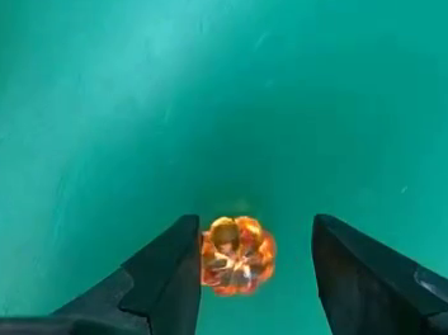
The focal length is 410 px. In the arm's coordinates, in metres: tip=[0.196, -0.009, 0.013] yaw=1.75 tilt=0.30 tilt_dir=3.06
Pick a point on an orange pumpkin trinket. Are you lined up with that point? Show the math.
Orange pumpkin trinket: at (237, 254)
Spot straight below the gripper: (254, 232)
Offset right in the picture: about -0.004 m
Offset up in the picture: about -0.005 m
Picture right, in the arm's axes = (cos(yaw), sin(yaw)) = (cos(1.75), sin(1.75)) = (-0.178, 0.984)
Picture up, in the arm's axes = (-sin(yaw), cos(yaw)) = (-0.984, -0.178)
Move = offset right * picture right + offset up * picture up = -0.004 * (-0.178, 0.984) + (-0.005) * (-0.984, -0.178) = (0.006, -0.003) m
Target = tip + move = (0.196, -0.009) + (0.006, -0.003) = (0.202, -0.012) m
Length of the move = sqrt(0.006^2 + (-0.003)^2) = 0.007 m
Lined up (within 0.02 m)? 0.007 < 0.02, so yes
